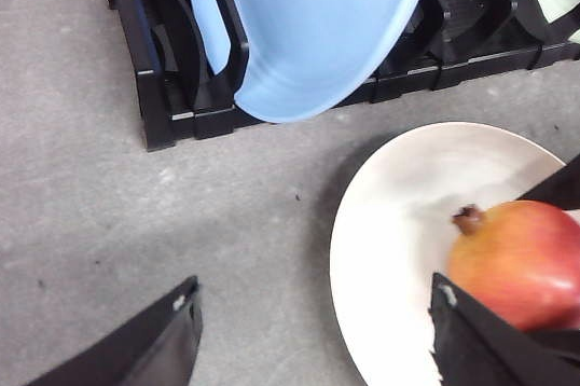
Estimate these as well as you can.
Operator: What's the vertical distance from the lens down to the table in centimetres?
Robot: 28.6 cm.
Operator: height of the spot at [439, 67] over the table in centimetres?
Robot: 2.4 cm.
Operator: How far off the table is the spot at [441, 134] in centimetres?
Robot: 2.1 cm.
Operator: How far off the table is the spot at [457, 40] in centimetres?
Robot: 2.8 cm.
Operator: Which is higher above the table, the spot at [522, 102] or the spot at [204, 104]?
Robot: The spot at [204, 104].
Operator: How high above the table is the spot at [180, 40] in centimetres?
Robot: 1.9 cm.
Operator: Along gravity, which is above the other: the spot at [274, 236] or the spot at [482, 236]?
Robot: The spot at [482, 236].
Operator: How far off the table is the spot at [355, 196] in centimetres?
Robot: 1.8 cm.
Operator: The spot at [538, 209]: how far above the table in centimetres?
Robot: 9.5 cm.
